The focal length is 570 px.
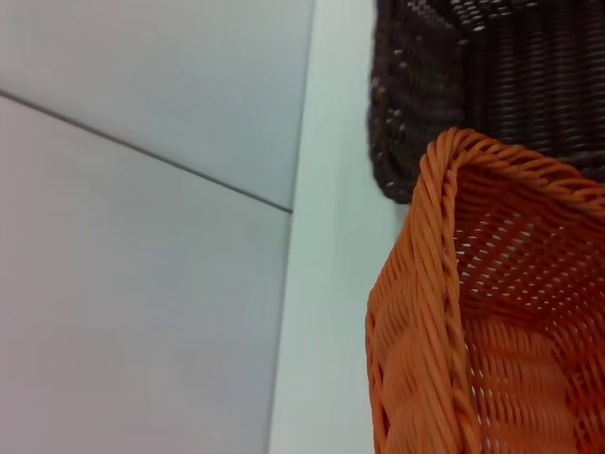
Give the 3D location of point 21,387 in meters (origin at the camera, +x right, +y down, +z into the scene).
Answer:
(-0.185, 0.106, 0.392)

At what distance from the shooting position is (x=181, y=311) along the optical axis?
19.62 inches

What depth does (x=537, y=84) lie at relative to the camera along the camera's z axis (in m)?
0.450

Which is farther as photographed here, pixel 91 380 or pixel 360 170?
pixel 360 170

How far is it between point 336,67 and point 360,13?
6.1 centimetres

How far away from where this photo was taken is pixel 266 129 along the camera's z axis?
1.940ft

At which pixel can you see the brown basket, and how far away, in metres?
(473, 85), 0.488 metres

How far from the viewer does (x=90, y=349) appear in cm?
43.1

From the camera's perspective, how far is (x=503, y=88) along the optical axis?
46.9 centimetres

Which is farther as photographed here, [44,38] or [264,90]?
[264,90]

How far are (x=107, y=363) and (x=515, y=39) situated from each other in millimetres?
414

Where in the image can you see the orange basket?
(492,313)

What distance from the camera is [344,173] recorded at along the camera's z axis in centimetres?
58.4

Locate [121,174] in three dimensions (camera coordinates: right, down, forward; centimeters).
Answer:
(-13.9, -4.4, 45.9)

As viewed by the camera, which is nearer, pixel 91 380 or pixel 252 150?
pixel 91 380

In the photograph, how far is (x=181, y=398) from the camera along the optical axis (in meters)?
0.494

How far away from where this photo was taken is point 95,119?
0.443 m

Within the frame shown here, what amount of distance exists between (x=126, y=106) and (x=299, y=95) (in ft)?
0.739

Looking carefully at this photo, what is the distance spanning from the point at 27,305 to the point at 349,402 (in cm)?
27.9
